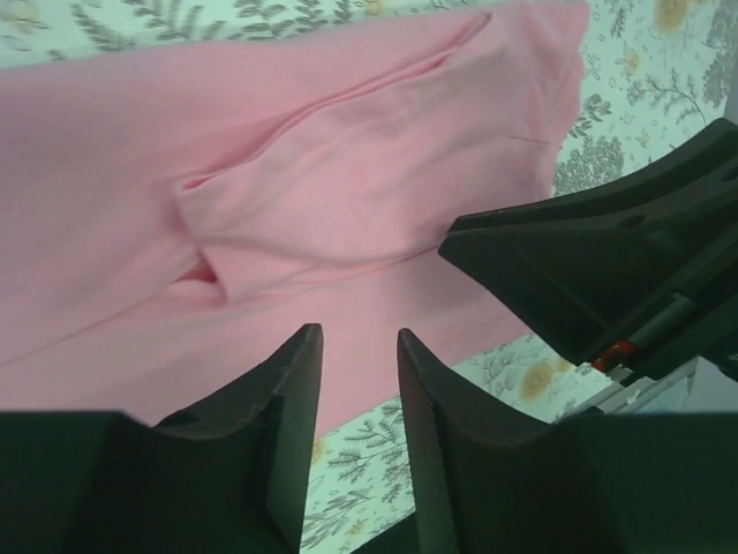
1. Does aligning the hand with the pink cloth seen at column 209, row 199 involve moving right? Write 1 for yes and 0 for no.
0
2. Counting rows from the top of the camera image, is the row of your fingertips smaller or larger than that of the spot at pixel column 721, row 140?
larger
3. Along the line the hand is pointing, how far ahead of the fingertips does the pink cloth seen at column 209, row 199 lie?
4.8cm
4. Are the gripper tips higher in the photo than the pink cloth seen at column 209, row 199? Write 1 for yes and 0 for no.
0
